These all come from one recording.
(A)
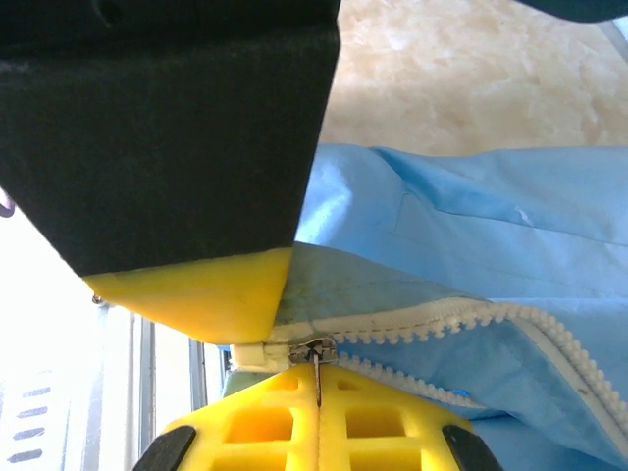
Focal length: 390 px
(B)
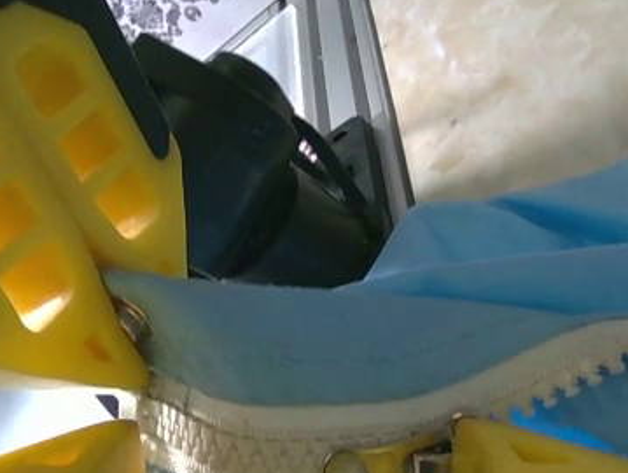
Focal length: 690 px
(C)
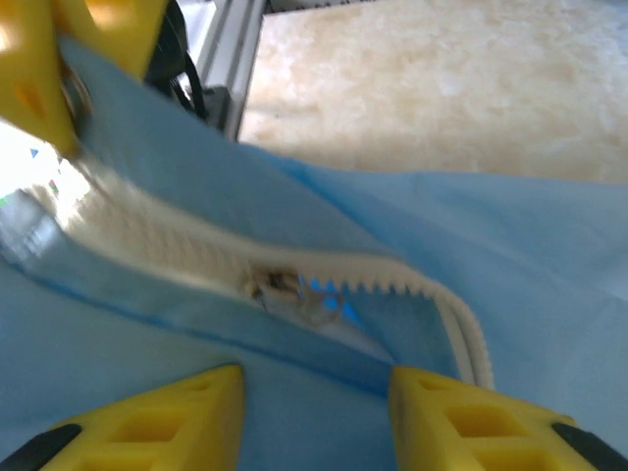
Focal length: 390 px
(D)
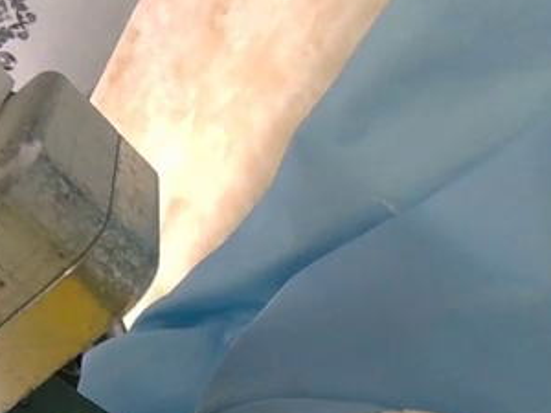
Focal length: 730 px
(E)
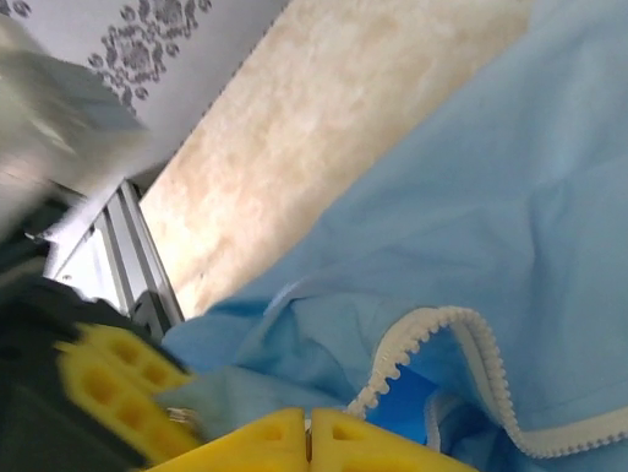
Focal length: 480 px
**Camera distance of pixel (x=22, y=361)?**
approx. 11.6cm

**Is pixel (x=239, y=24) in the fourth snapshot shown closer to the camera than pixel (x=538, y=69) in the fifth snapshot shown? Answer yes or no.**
no

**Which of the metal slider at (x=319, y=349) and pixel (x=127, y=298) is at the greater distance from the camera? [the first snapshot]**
the metal slider at (x=319, y=349)

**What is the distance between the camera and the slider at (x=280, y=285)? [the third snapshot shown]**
approx. 8.4cm

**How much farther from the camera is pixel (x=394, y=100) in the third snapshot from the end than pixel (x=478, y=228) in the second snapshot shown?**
8.5cm

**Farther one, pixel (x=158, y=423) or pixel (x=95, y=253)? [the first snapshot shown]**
pixel (x=158, y=423)

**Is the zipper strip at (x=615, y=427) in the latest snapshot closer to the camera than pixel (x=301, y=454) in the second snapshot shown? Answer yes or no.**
no

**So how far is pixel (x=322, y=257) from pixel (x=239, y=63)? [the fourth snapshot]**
approx. 18.7cm

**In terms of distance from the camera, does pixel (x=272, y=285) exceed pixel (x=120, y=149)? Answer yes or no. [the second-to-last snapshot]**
yes

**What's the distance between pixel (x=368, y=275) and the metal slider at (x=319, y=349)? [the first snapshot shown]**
approx. 2.2cm

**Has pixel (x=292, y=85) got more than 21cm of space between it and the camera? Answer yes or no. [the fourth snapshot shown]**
yes

